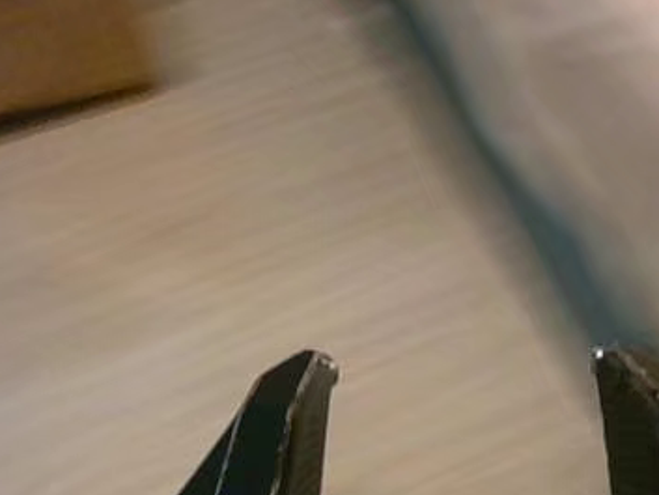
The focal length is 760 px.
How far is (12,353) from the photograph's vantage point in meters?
0.949

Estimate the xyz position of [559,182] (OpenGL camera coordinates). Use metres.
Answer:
(0.215, 0.061, -0.697)

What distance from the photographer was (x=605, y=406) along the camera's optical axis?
103 millimetres

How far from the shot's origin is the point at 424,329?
900 millimetres

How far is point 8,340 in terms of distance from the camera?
0.959 m

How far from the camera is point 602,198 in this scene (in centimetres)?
62.5

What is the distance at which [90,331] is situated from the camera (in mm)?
950

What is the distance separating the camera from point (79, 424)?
891 mm

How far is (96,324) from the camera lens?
0.955m

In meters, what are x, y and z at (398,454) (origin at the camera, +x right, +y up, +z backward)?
(0.078, -0.229, -0.830)

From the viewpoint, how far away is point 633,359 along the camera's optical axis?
0.098 m

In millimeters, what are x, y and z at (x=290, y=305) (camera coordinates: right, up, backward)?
(-44, -71, -935)
